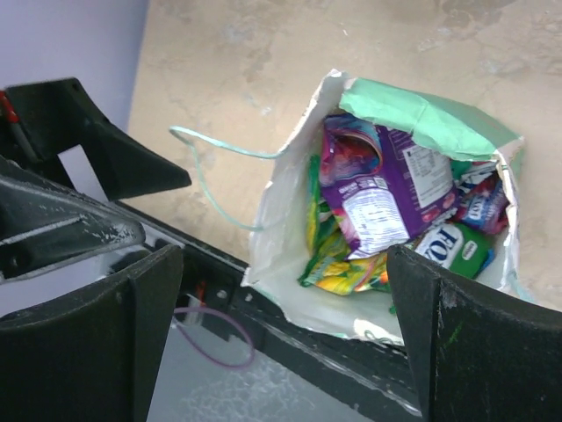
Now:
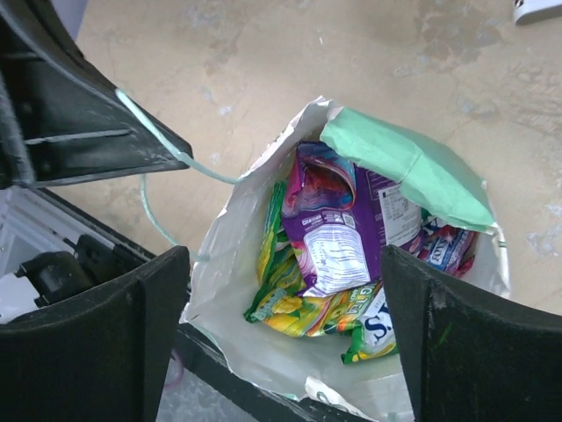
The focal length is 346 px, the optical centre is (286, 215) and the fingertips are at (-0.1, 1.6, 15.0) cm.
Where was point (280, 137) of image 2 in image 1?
[307, 111]
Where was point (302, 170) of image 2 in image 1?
[331, 141]
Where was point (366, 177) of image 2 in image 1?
[389, 139]
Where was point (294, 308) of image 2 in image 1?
[342, 270]
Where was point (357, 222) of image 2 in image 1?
[388, 183]
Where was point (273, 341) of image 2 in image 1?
[326, 300]
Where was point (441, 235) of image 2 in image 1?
[477, 191]
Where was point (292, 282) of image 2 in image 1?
[340, 251]
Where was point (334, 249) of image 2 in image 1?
[371, 211]
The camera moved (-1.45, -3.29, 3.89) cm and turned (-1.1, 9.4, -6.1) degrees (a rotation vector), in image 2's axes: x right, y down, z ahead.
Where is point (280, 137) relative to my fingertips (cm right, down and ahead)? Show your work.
Same point in image 1: (307, 111)
Lens distortion: small
With the camera's turn undone = (307, 111) rotated by (1.1, -9.4, 6.1) degrees = (262, 103)
Shift in y = 103 - 137 = -34 px
Pixels from centre = 103 - 215 = -112 px
Depth = (focal length * move down - pixels from centre * move ahead) / shift = (346 * (-3.29) - (-112) * 3.89) / (-34) = (-1138.34 - (-435.68)) / (-34) = -702.66 / (-34) = 20.7 cm
Right of the camera = (x - centre x) * depth / focal length = (280 - 286) * 20.7 / 346 = -0.4 cm
Down from the camera = (y - centre y) * depth / focal length = (137 - 215) * 20.7 / 346 = -4.7 cm
From the fingertips = (right, down, depth) - fingertips = (-0.4, -4.7, 20.7) - (-0.1, 1.6, 15.0) = (-0.3, -6.3, 5.7) cm
Would closing now pinch that exact spot? no
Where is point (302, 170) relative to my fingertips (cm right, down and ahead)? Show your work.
Same point in image 1: (331, 141)
Lens distortion: small
With the camera's turn undone = (331, 141) rotated by (1.1, -9.4, 6.1) degrees = (282, 137)
Shift in y = 137 - 170 = -33 px
Pixels from centre = 137 - 215 = -78 px
Depth = (focal length * move down - pixels from centre * move ahead) / shift = (346 * (-3.29) - (-78) * 3.89) / (-33) = (-1138.34 - (-303.42)) / (-33) = -834.92 / (-33) = 25.3 cm
Right of the camera = (x - centre x) * depth / focal length = (302 - 286) * 25.3 / 346 = 1.2 cm
Down from the camera = (y - centre y) * depth / focal length = (170 - 215) * 25.3 / 346 = -3.3 cm
From the fingertips = (right, down, depth) - fingertips = (1.2, -3.3, 25.3) - (-0.1, 1.6, 15.0) = (1.3, -4.9, 10.3) cm
Would closing now pinch that exact spot? no
